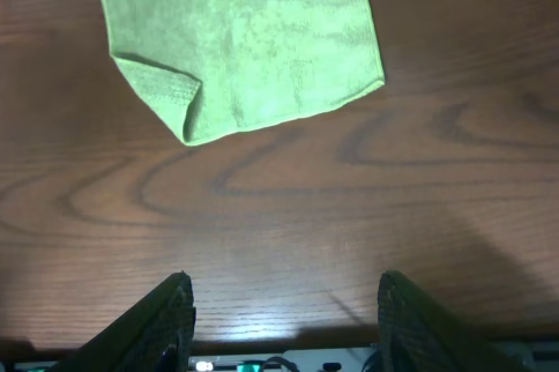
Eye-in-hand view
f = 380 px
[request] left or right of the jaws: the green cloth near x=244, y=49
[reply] left
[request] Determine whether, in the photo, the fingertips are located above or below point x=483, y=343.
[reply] above
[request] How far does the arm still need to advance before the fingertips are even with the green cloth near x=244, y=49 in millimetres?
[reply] 354
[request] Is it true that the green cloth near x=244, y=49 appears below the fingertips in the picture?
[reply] no
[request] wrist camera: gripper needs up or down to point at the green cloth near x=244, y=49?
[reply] up
